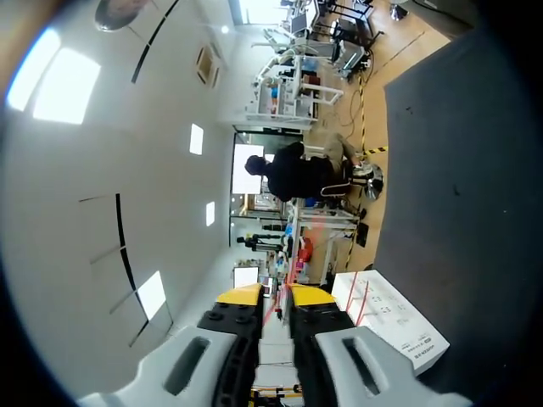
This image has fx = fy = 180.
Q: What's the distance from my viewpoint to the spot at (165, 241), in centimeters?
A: 243.8 centimeters
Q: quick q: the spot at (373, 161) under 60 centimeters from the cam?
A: no
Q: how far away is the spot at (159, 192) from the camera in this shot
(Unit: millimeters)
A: 2237 millimeters
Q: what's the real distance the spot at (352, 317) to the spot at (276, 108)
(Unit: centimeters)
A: 439.9 centimeters
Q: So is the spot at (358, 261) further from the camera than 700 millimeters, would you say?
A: yes
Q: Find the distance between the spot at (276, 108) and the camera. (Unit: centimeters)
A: 383.0 centimeters
